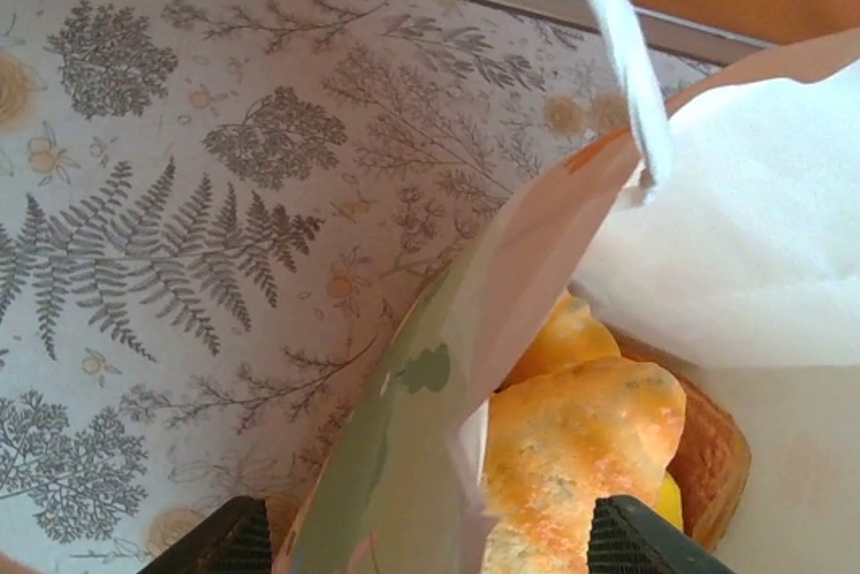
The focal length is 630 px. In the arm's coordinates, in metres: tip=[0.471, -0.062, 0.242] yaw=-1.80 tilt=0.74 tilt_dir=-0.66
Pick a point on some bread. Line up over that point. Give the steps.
Bread: at (584, 432)
Going straight down, the gripper lands at: (261, 465)
Offset right in the image: about 0.057 m
Offset up in the image: about 0.014 m
Image right, in the arm's axes = (cos(yaw), sin(yaw)) = (cos(-1.80), sin(-1.80)) = (-0.227, -0.974)
Image up, in the arm's axes = (-sin(yaw), cos(yaw)) = (0.974, -0.227)
Move = offset right * image right + offset up * image up = 0.057 * (-0.227, -0.974) + 0.014 * (0.974, -0.227) = (0.001, -0.059) m
New position = tip + move = (0.471, -0.062) + (0.001, -0.059) = (0.472, -0.121) m
Distance to move = sqrt(0.001^2 + (-0.059)^2) = 0.059 m
Lined up before the move (within 0.02 m)? 0.059 >= 0.02, so no
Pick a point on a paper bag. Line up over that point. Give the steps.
Paper bag: at (778, 269)
Going straight down, the gripper lands at: (261, 465)
Offset right in the image: about 0.112 m
Offset up in the image: about 0.058 m
Image right, in the arm's axes = (cos(yaw), sin(yaw)) = (cos(-1.80), sin(-1.80)) = (-0.227, -0.974)
Image up, in the arm's axes = (-sin(yaw), cos(yaw)) = (0.974, -0.227)
Move = offset right * image right + offset up * image up = 0.112 * (-0.227, -0.974) + 0.058 * (0.974, -0.227) = (0.031, -0.122) m
New position = tip + move = (0.471, -0.062) + (0.031, -0.122) = (0.502, -0.184) m
Distance to move = sqrt(0.031^2 + (-0.122)^2) = 0.126 m
Lined up before the move (within 0.02 m)? 0.126 >= 0.02, so no
